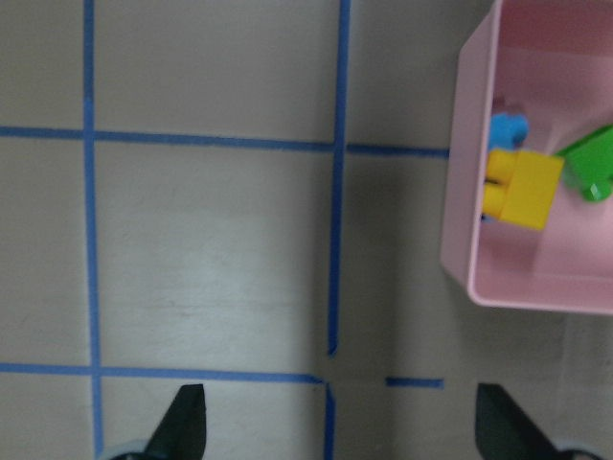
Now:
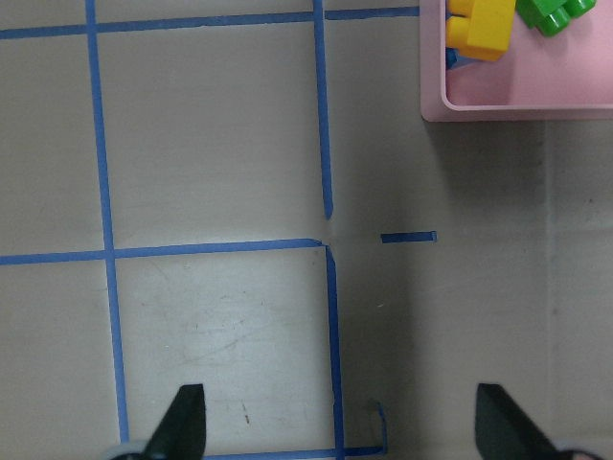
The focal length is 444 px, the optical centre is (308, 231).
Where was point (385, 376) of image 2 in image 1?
out of view
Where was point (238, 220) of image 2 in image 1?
[235, 350]
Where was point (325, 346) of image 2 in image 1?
out of view
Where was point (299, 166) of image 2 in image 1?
[305, 300]
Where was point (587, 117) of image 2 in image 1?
out of view
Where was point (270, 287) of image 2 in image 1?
[263, 421]
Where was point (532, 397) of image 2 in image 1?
out of view
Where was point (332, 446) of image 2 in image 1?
out of view
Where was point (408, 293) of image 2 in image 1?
[406, 439]
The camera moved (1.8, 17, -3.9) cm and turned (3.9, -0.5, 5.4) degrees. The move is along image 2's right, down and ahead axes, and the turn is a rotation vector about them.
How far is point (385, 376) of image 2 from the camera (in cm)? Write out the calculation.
Same point in image 1: out of view, so can't triangulate
Depth by eye ≈ 49.4 cm
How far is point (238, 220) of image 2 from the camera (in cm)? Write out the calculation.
Same point in image 1: (235, 350)
Lens distortion: small
Without the rotation = (235, 350) rotated by (-3.9, 0.5, -5.4) degrees = (251, 389)
Disparity in y = 389 - 220 = 169 px
Pixels from centre = 389 - 231 = 158 px
Depth = (focal length · move down - pixels from centre · move ahead) / disparity = (444 · 17 - 158 · (-3.9)) / 169 = (7548 - (-616.2)) / 169 = 8164.2 / 169 = 48.3 cm
